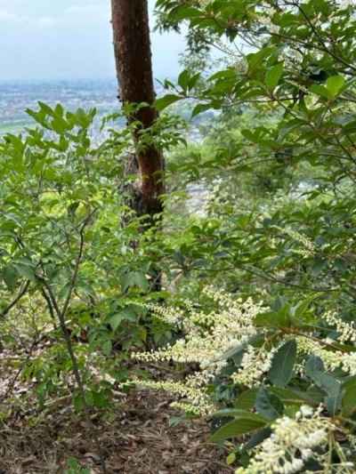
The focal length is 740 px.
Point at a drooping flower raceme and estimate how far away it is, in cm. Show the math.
Position in the image: (211, 345)
Edges: (141, 384), (261, 309)
Size in pixels = √((261 - 141)² + (384 - 309)²) = 142 px
Actual size ≈ 16.6 cm
Distance from the camera = focal length · actual size / size in pixels = 740 · 16.6 / 142 = 86.5 cm
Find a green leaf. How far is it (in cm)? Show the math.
Position in the image: (239, 427)
Edges: (210, 437), (262, 418)
Size in pixels = √((262 - 210)² + (437 - 418)²) = 55 px
Actual size ≈ 5.4 cm
Distance from the camera = focal length · actual size / size in pixels = 740 · 5.4 / 55 = 72.7 cm
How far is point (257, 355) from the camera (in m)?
0.84
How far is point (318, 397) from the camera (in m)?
0.76
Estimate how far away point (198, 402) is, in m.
0.92
